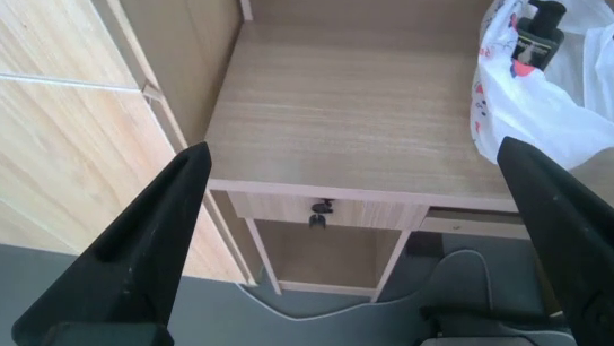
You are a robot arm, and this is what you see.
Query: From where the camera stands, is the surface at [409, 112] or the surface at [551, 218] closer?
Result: I'd say the surface at [551, 218].
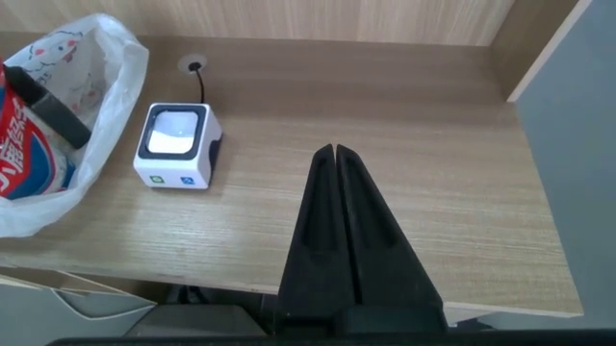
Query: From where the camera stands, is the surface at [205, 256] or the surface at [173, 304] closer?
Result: I'd say the surface at [205, 256].
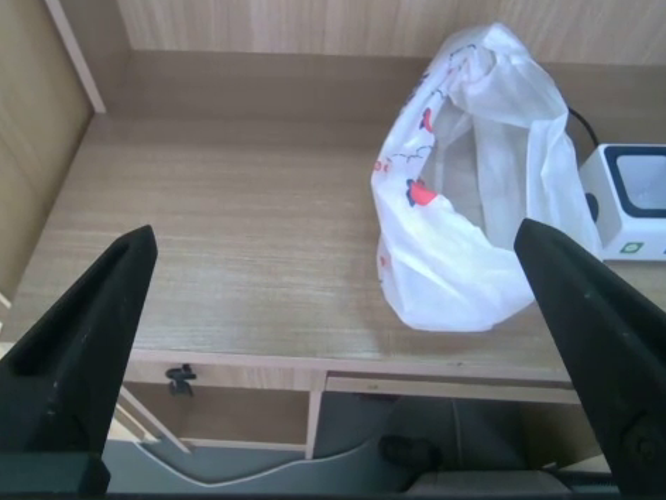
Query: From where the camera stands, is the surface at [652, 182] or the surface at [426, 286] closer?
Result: I'd say the surface at [426, 286].
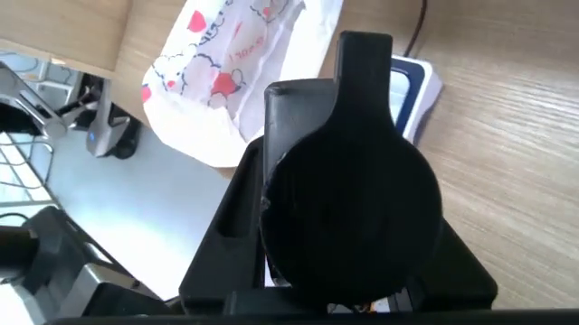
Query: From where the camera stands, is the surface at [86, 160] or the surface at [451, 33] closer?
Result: I'd say the surface at [451, 33].
